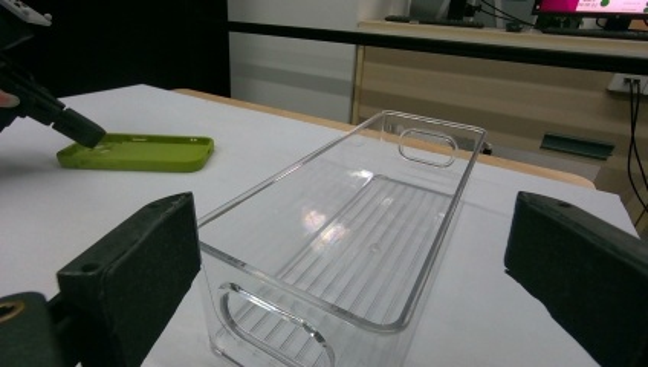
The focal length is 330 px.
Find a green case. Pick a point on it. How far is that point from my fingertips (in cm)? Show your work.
Where the fingertips would meet: at (349, 208), depth ≈ 11.2 cm
Green case: at (161, 153), depth ≈ 38.5 cm
Forward = object depth − fingertip depth = 38.5 − 11.2 = 27.3 cm
Right of the fingertips ≈ -19.7 cm
Down from the fingertips ≈ -4.3 cm
Distance = √(forward² + right² + down²) = √(27.3² + (-19.7)² + (-4.3)²) = 33.9 cm
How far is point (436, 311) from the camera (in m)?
0.20
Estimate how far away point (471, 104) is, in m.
1.35
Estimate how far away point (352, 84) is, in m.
1.56
